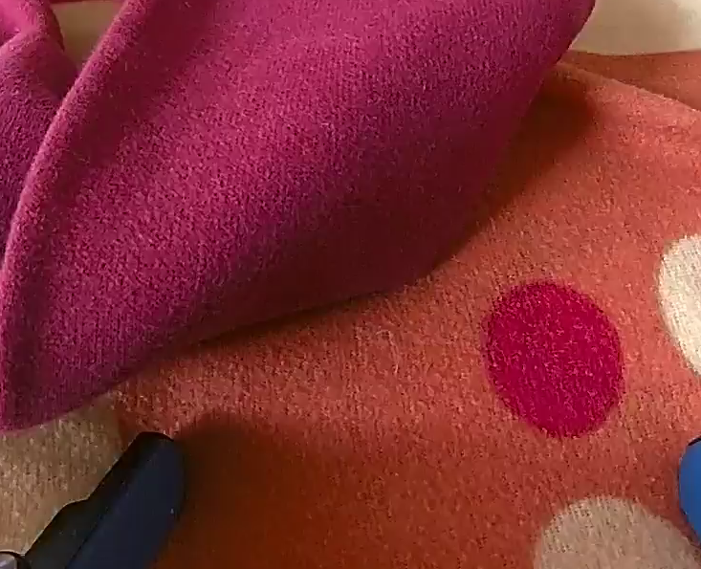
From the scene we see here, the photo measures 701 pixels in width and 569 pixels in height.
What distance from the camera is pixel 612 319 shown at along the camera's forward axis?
0.11 metres

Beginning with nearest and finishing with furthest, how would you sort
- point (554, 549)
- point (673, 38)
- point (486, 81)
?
1. point (554, 549)
2. point (486, 81)
3. point (673, 38)

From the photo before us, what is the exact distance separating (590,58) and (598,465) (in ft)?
0.39

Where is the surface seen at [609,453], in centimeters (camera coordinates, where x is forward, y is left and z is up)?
(9.7, -4.6, -3.1)

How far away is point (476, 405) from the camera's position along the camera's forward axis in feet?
0.35

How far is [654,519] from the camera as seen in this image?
0.09m

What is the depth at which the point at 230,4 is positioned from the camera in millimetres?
116

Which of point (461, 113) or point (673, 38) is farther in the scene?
point (673, 38)

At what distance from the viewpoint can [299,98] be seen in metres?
0.10

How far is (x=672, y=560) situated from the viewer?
8.2 centimetres

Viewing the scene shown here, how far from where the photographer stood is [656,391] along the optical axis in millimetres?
102

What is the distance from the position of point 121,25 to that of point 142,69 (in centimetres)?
1.5

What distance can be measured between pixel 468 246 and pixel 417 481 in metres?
0.05

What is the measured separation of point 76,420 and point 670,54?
187mm

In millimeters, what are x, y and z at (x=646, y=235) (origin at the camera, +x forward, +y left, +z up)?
(120, -66, 11)

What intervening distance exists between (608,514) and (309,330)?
0.215 ft

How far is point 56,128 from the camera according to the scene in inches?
3.55

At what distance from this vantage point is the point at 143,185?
0.298 ft

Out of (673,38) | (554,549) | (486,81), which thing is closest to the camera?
(554,549)

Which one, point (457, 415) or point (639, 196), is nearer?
point (457, 415)

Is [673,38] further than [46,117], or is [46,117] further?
[673,38]

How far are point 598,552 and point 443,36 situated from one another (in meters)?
0.10

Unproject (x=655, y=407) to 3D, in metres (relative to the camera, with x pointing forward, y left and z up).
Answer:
(0.100, -0.057, -0.024)
